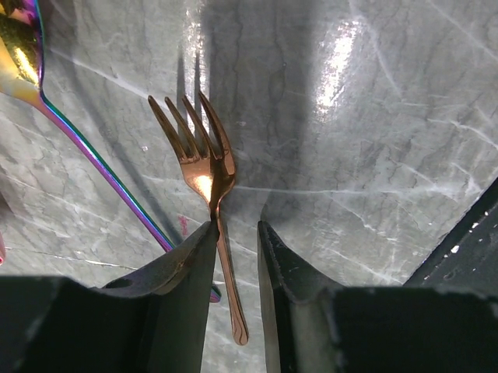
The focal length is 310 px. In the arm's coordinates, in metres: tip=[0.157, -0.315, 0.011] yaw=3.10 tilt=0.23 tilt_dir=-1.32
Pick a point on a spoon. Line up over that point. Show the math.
Spoon: at (21, 26)
Spot straight below the gripper: (236, 219)
Error right in the picture ≈ -0.064 m
Error up in the picture ≈ 0.087 m
Picture right, in the arm's axes = (cos(yaw), sin(yaw)) = (cos(3.10), sin(3.10)) = (-0.999, 0.042)
Picture up, in the arm's axes = (-sin(yaw), cos(yaw)) = (-0.042, -0.999)
Move = error right * picture right + error up * picture up = -0.064 * (-0.999, 0.042) + 0.087 * (-0.042, -0.999) = (0.060, -0.090) m
Goal = tip + move = (0.157, -0.315) + (0.060, -0.090) = (0.217, -0.405) m
Distance to move = sqrt(0.060^2 + (-0.090)^2) = 0.108 m
Lined up already (within 0.02 m)? 0.108 >= 0.02, so no
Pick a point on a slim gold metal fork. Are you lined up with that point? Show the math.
Slim gold metal fork: at (208, 167)
Spot straight below the gripper: (236, 219)
Error right in the picture ≈ -0.010 m
Error up in the picture ≈ 0.034 m
Picture right, in the arm's axes = (cos(yaw), sin(yaw)) = (cos(3.10), sin(3.10)) = (-0.999, 0.042)
Picture up, in the arm's axes = (-sin(yaw), cos(yaw)) = (-0.042, -0.999)
Move = error right * picture right + error up * picture up = -0.010 * (-0.999, 0.042) + 0.034 * (-0.042, -0.999) = (0.009, -0.034) m
Goal = tip + move = (0.157, -0.315) + (0.009, -0.034) = (0.166, -0.349) m
Distance to move = sqrt(0.009^2 + (-0.034)^2) = 0.035 m
Lined up (within 0.02 m)? 0.035 >= 0.02, so no
